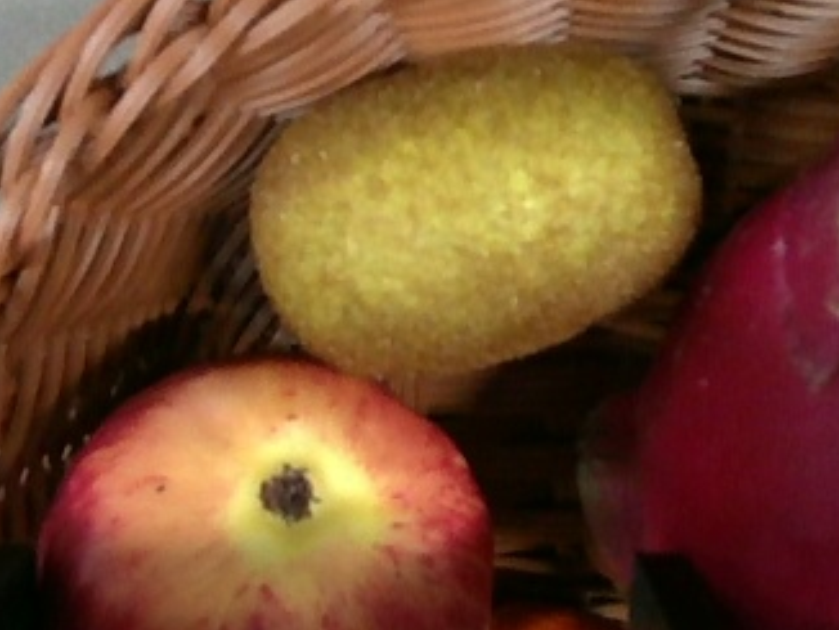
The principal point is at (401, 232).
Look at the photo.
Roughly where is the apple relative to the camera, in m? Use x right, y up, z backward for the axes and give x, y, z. -0.018, -0.047, -0.133
